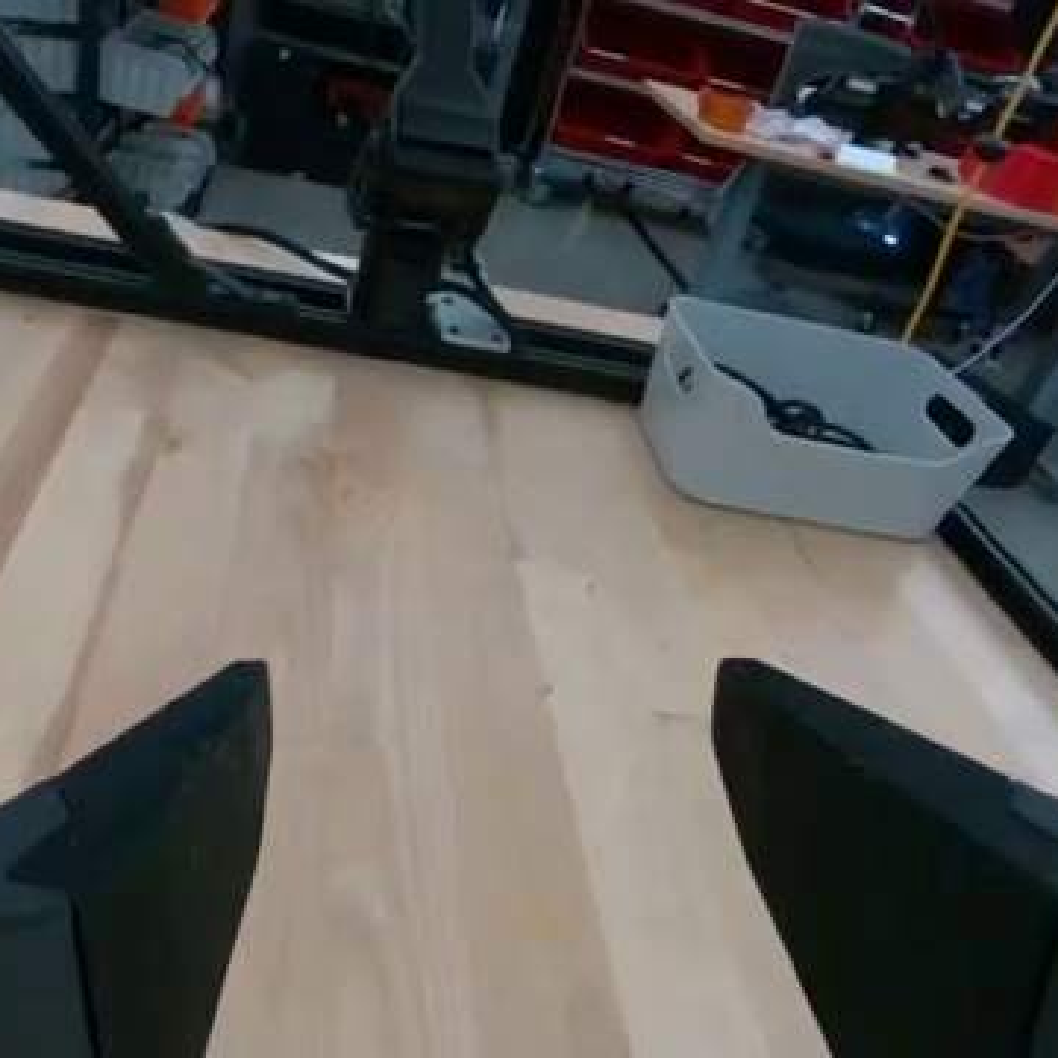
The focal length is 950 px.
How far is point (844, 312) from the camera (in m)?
3.297
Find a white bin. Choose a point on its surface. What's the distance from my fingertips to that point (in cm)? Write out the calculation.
Where the fingertips would meet: at (489, 693), depth ≈ 10.9 cm
White bin: at (824, 468), depth ≈ 54.3 cm
Forward = object depth - fingertip depth = 54.3 - 10.9 = 43.4 cm
Right of the fingertips ≈ 23.5 cm
Down from the fingertips ≈ -5.5 cm
Distance = √(forward² + right² + down²) = √(43.4² + 23.5² + (-5.5)²) = 49.7 cm
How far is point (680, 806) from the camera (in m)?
0.364
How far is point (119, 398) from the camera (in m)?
0.519
